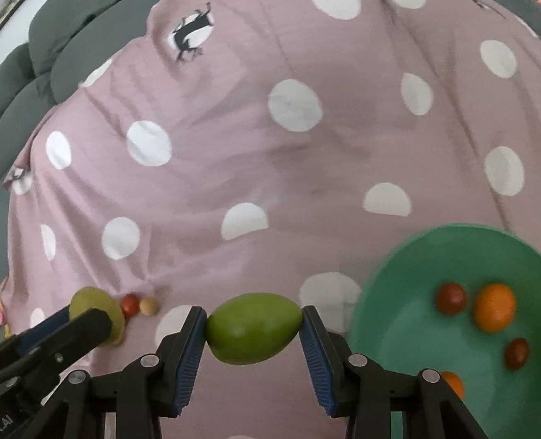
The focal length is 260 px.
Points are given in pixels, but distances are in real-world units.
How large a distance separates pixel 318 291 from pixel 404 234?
0.131m

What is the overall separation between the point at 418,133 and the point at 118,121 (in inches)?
17.02

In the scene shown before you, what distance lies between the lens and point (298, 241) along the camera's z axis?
28.5 cm

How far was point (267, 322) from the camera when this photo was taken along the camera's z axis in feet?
0.326

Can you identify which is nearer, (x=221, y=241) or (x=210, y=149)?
(x=210, y=149)

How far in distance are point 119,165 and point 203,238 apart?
0.169m

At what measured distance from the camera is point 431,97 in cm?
30.5

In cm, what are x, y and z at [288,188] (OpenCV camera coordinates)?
(2.5, -4.4, 35.7)

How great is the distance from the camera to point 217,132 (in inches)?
12.21

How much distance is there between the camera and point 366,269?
0.252m

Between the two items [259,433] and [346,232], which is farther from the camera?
[346,232]

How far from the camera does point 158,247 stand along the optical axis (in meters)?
0.346

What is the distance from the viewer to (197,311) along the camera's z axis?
0.106 m

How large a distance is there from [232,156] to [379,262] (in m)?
0.222

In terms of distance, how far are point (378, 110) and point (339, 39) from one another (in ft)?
0.372

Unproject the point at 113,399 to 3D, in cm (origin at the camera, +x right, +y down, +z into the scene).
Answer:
(-4.7, 5.4, 5.2)

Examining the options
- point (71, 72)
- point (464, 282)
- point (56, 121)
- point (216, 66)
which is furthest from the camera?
point (71, 72)

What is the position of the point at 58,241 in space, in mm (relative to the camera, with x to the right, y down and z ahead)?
(-370, 27, 336)

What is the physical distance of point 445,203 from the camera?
0.963 feet

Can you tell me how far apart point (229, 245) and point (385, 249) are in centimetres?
18.9

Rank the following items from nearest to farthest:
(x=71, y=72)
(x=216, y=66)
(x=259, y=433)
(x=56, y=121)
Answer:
(x=259, y=433) < (x=216, y=66) < (x=56, y=121) < (x=71, y=72)

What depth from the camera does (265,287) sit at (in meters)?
0.271

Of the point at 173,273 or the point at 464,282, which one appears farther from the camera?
the point at 173,273
